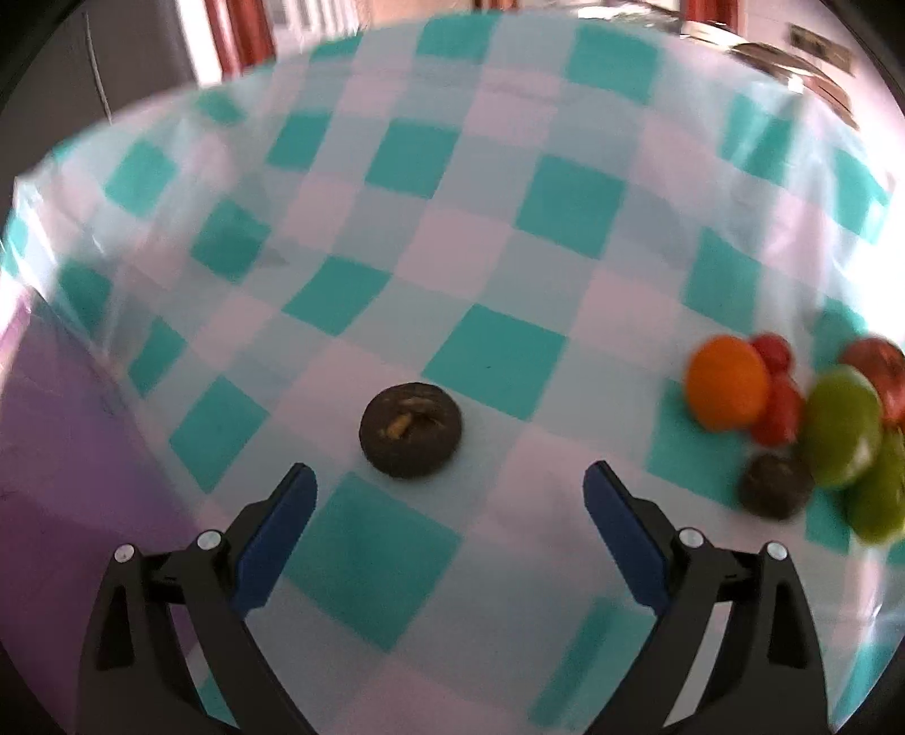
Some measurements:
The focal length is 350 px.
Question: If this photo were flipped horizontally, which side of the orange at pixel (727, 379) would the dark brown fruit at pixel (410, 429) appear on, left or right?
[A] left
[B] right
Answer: B

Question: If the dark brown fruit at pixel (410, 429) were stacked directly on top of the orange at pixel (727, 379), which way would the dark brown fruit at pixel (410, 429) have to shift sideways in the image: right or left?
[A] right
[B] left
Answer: A

